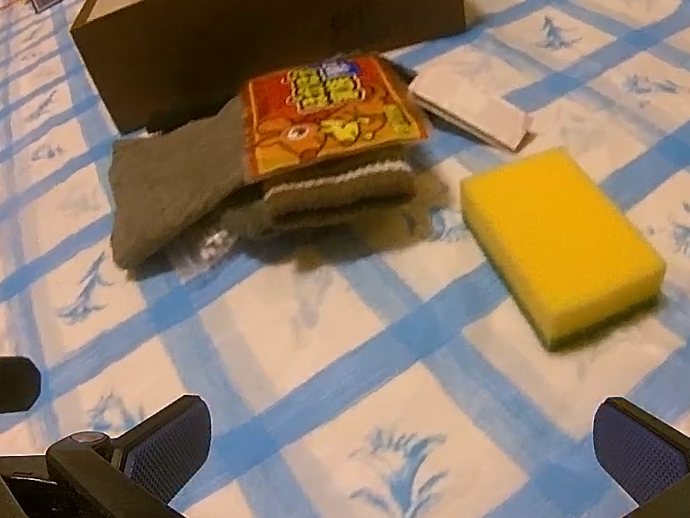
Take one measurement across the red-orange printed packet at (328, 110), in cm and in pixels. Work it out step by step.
Physical span ≈ 10.8 cm
Opposite edges: (245, 131), (406, 92)
Apparent span = sqrt((406 - 245)^2 + (131 - 92)^2) = 166 px
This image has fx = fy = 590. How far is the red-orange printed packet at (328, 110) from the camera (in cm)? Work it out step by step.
Distance from the camera = focal length * physical span / apparent span = 590 * 10.8 / 166 = 38.4 cm
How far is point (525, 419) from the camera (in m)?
0.270
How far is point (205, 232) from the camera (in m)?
0.369
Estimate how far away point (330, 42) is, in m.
0.498
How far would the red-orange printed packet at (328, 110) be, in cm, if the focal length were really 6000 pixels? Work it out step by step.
Distance from the camera = focal length * physical span / apparent span = 6000 * 10.8 / 166 = 390.4 cm
